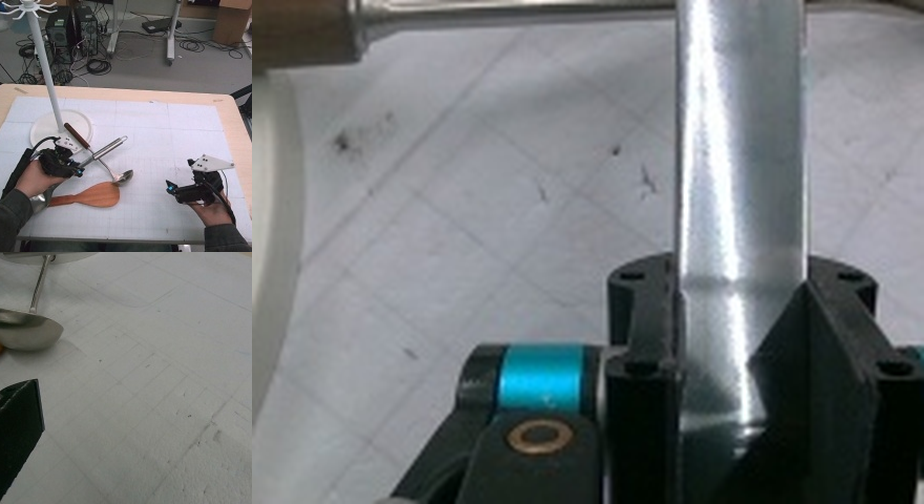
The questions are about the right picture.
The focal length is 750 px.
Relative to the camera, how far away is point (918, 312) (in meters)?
0.14

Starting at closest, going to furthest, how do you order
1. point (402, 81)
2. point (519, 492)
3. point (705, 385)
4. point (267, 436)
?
1. point (519, 492)
2. point (705, 385)
3. point (267, 436)
4. point (402, 81)

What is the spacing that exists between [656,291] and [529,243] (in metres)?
0.05

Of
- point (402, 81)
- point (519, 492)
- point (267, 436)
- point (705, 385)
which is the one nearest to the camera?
point (519, 492)

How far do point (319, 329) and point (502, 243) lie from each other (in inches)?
1.41

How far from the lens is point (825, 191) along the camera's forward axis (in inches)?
5.80

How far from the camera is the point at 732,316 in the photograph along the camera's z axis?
0.10 meters

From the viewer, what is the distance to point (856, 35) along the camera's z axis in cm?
15.9

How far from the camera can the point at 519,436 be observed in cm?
7.2

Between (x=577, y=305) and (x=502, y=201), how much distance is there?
25mm

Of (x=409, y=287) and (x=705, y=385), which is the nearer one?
(x=705, y=385)

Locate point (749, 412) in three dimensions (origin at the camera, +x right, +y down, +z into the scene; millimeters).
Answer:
(20, 20, 91)

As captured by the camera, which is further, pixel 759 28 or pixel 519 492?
pixel 759 28

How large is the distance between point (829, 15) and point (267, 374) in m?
0.13

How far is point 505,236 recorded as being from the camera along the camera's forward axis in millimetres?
145

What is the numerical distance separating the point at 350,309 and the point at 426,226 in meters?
0.02

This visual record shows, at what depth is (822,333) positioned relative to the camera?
0.290 feet

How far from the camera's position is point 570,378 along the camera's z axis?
8.4 cm

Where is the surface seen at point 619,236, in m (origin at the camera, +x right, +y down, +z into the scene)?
(0.006, -0.003, 0.144)

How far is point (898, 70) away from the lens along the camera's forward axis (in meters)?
0.16

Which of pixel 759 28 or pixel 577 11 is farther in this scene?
pixel 577 11

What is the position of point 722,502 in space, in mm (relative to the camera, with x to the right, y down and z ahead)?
(17, 31, 89)
